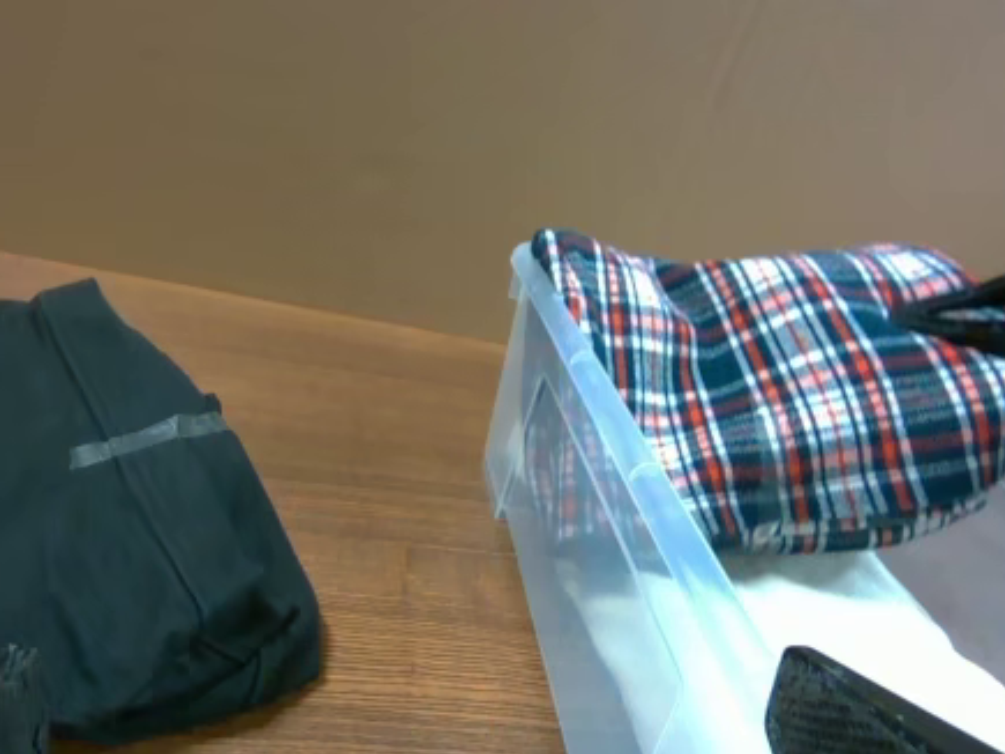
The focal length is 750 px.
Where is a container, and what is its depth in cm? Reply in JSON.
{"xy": [671, 600], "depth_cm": 20.3}
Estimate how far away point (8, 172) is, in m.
0.541
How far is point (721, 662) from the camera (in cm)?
17.6
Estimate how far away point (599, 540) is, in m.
0.277
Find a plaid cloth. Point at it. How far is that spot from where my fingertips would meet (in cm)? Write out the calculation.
Where the fingertips would meet: at (405, 684), depth ≈ 9.5 cm
Plaid cloth: at (830, 424), depth ≈ 32.4 cm
Ahead = object depth - fingertip depth = 32.4 - 9.5 = 22.9 cm
Right of the fingertips ≈ 18.2 cm
Down from the fingertips ≈ -3.1 cm
Distance = sqrt(ahead^2 + right^2 + down^2) = sqrt(22.9^2 + 18.2^2 + (-3.1)^2) = 29.4 cm
